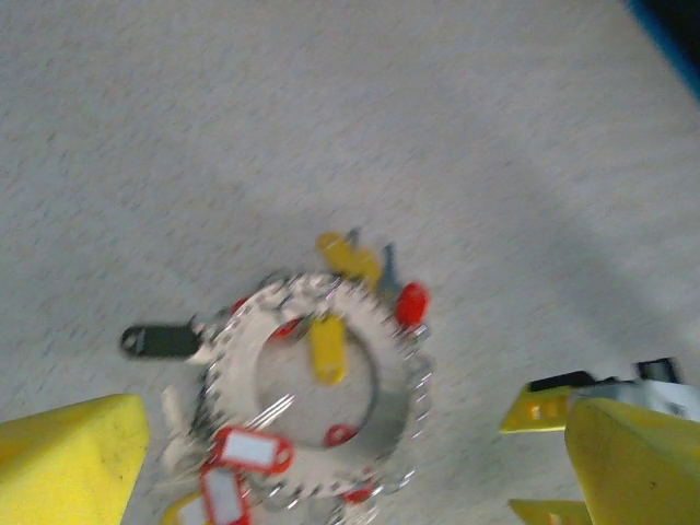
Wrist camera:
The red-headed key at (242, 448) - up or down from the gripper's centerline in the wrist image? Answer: down
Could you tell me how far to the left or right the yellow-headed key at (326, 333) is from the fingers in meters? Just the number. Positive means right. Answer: -0.021
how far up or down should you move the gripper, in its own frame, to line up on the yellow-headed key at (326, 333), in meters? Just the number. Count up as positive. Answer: -0.105
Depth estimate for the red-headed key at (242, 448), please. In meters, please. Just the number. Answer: 0.248
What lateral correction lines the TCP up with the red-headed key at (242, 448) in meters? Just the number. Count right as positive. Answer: -0.066
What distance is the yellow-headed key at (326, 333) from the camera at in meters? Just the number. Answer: 0.295
